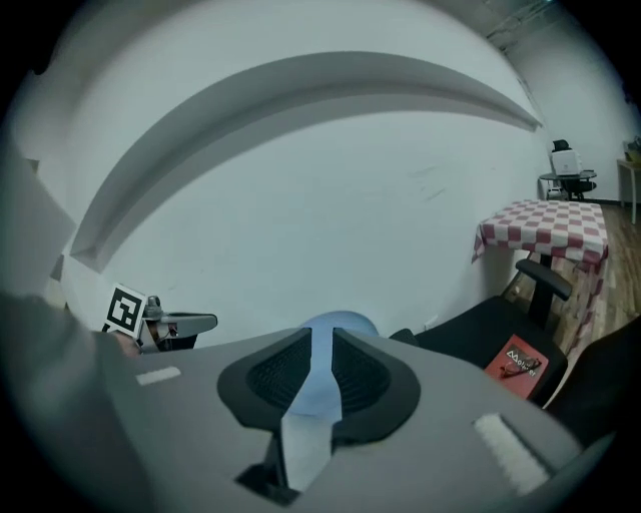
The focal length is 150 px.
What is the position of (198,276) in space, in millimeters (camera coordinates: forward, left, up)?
(424, 423, -75)

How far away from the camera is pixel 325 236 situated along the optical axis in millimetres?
463

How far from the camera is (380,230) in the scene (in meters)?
0.48

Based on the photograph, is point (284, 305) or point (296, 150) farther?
point (284, 305)

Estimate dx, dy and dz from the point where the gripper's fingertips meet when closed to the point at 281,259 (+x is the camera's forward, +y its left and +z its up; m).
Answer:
(0.349, 0.121, 0.037)

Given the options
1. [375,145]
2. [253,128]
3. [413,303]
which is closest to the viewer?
[253,128]

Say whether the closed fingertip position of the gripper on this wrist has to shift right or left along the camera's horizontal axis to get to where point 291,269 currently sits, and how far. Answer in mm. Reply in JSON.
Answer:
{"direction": "left", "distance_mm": 92}

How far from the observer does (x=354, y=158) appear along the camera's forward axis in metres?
0.43

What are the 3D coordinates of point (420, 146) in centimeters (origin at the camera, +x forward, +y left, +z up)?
(45.6, -37.6, 41.8)

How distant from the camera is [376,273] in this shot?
50.8cm

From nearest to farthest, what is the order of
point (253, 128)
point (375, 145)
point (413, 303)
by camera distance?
point (253, 128) < point (375, 145) < point (413, 303)

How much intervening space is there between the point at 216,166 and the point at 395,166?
1.947 feet

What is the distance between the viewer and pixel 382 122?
42.4 cm

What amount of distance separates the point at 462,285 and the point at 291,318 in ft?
2.68

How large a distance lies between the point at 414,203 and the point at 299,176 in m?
0.41

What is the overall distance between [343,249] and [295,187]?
0.790 feet

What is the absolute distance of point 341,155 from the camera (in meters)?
0.43

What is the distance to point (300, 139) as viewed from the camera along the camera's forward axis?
1.326 ft

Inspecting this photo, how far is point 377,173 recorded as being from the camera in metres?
0.45

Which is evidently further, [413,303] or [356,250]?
[413,303]

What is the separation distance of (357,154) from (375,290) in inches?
18.38

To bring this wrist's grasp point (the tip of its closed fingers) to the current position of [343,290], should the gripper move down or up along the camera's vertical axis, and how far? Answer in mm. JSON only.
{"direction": "down", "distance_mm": 70}

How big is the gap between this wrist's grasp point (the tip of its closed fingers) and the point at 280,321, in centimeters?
44.2

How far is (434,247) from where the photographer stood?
20.87 inches

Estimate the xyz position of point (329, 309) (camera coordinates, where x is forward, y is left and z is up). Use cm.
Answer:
(50.4, -1.9, -19.1)

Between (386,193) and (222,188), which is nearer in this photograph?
(222,188)

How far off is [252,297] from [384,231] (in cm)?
48.9
